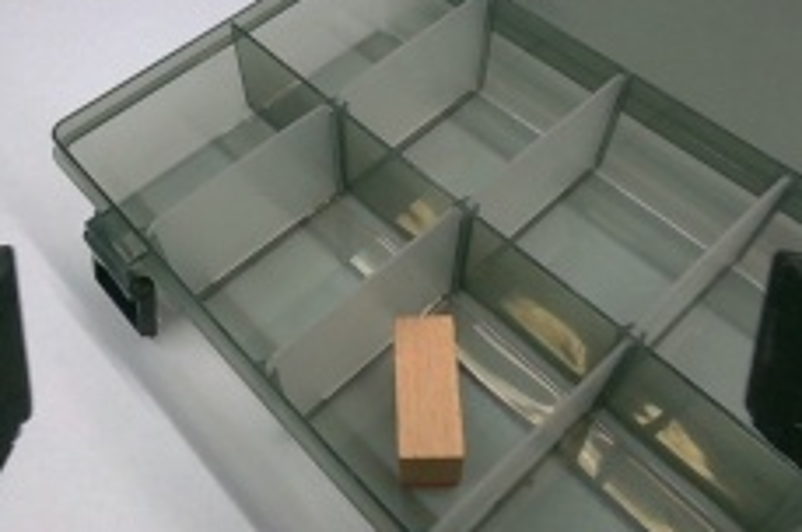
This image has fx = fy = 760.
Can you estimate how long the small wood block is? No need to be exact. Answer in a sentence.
Along its longest axis, the small wood block measures 4 centimeters.
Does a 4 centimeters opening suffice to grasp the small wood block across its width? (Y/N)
Y
